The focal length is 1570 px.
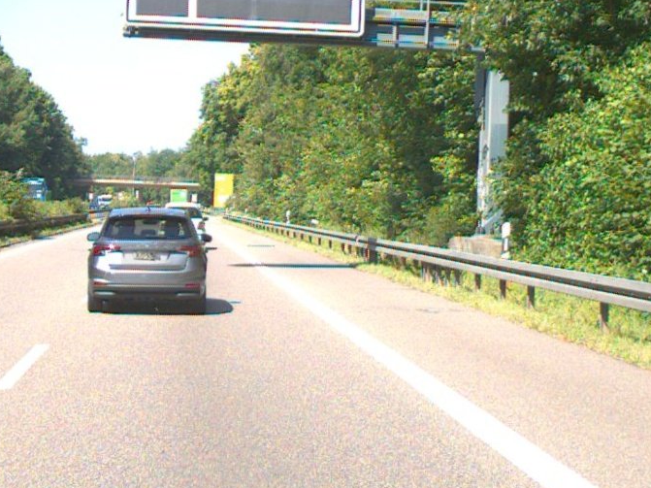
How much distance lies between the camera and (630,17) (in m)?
29.7

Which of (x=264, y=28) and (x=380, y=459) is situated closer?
(x=380, y=459)

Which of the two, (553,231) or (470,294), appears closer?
(470,294)

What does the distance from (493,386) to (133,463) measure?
4.96m

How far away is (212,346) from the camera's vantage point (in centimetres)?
1682

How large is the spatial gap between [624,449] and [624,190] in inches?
524

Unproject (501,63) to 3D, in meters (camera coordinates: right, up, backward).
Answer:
(3.54, 3.47, -31.88)

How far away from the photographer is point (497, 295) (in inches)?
1023

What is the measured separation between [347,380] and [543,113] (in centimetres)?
1872

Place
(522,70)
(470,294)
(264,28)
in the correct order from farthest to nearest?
1. (264,28)
2. (522,70)
3. (470,294)

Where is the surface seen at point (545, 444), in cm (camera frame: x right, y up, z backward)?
(143, -124, -1036)

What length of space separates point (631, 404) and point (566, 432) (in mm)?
1740

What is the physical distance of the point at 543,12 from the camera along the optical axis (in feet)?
94.7

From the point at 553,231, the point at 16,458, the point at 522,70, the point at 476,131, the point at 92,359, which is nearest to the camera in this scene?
the point at 16,458

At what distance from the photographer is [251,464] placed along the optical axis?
30.5 feet

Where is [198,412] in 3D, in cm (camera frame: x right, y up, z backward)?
(-93, -117, -1142)

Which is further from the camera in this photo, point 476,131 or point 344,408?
point 476,131

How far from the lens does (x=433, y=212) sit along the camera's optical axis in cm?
4336

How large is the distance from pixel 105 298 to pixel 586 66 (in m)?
11.9

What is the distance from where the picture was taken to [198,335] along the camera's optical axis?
18.1m

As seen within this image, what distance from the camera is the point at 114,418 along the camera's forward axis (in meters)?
11.0

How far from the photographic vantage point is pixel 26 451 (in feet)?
31.3

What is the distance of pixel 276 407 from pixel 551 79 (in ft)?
64.4
